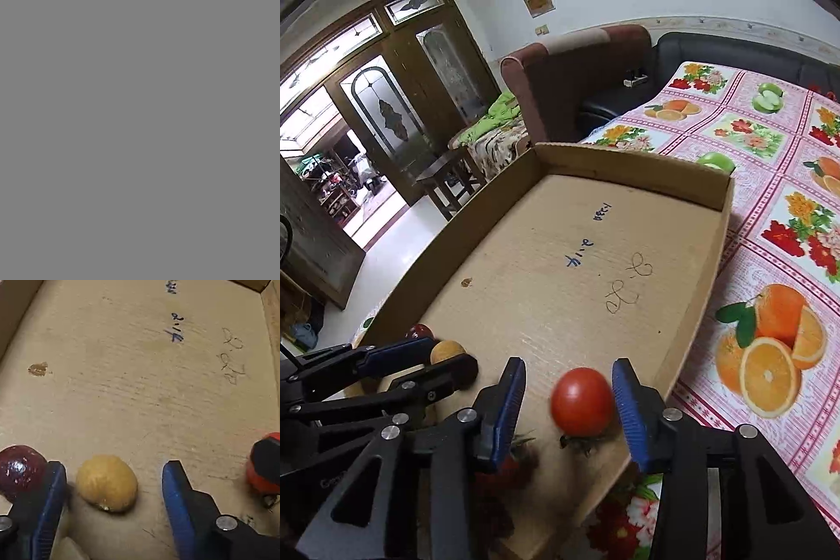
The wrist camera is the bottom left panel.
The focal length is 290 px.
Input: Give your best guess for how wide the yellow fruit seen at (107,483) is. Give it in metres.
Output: About 0.030m
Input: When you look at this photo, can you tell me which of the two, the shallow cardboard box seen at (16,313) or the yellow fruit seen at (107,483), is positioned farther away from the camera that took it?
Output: The shallow cardboard box
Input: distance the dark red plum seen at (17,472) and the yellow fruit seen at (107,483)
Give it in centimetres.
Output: About 4.0cm
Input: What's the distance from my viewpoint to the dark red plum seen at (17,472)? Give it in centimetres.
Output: About 11.8cm
